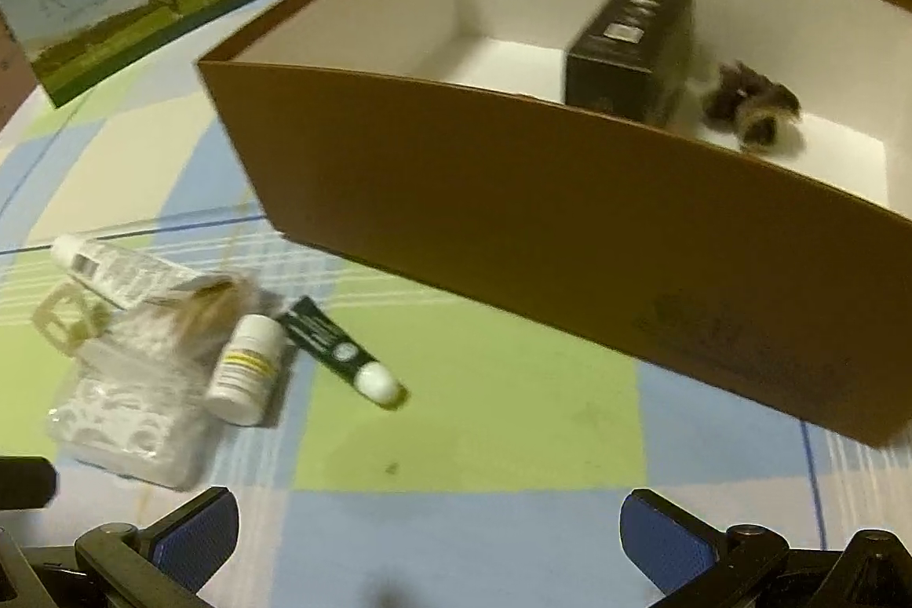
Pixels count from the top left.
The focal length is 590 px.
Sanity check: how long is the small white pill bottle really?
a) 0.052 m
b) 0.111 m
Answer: a) 0.052 m
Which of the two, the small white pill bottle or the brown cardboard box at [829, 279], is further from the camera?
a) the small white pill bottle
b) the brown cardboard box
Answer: a) the small white pill bottle
